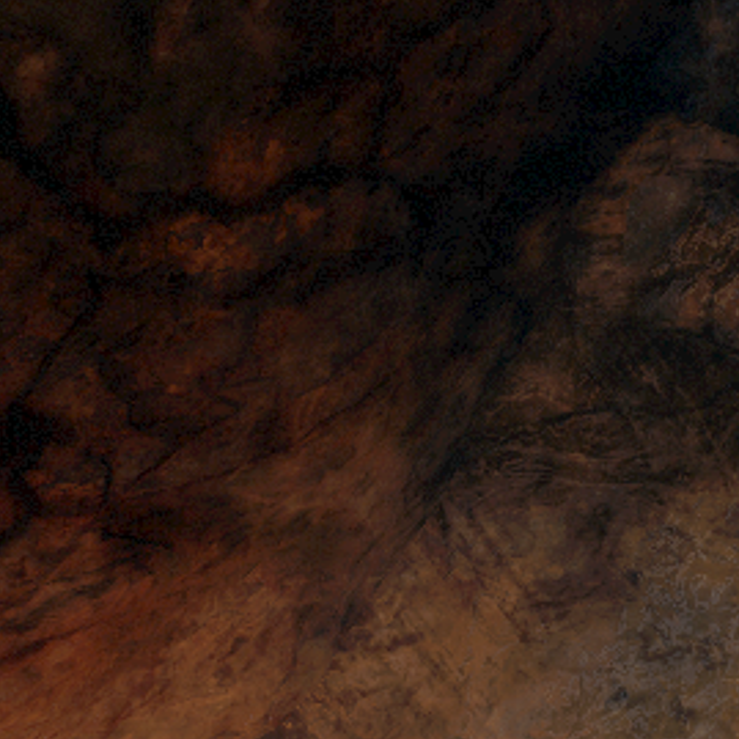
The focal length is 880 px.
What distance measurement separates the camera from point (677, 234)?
18.7 feet

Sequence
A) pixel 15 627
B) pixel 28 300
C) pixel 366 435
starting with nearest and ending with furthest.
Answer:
pixel 28 300 → pixel 15 627 → pixel 366 435

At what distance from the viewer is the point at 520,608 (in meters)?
7.43

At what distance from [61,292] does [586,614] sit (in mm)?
5594

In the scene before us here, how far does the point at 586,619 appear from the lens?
750 centimetres

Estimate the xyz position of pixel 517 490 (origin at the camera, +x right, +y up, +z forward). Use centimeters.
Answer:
(122, -98, 702)

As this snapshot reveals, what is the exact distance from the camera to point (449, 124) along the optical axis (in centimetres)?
419

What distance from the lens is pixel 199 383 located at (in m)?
4.21

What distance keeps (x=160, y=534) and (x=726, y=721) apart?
4.47 meters

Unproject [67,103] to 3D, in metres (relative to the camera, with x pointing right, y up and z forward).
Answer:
(-0.98, 0.87, 2.98)

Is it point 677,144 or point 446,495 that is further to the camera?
point 446,495

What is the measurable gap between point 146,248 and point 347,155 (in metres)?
0.97

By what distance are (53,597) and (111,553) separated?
0.33m

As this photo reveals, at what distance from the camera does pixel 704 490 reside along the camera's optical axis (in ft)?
21.2

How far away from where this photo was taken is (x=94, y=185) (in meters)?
3.22

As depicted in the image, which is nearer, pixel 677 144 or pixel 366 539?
pixel 677 144

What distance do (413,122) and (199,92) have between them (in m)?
1.12

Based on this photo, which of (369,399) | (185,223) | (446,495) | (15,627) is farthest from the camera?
(446,495)

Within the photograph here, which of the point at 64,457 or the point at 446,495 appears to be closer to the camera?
the point at 64,457

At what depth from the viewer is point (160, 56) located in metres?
3.09

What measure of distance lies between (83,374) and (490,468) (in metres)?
3.85

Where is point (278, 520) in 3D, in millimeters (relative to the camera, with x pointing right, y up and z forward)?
(-565, -978, 5726)

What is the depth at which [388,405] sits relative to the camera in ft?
17.9
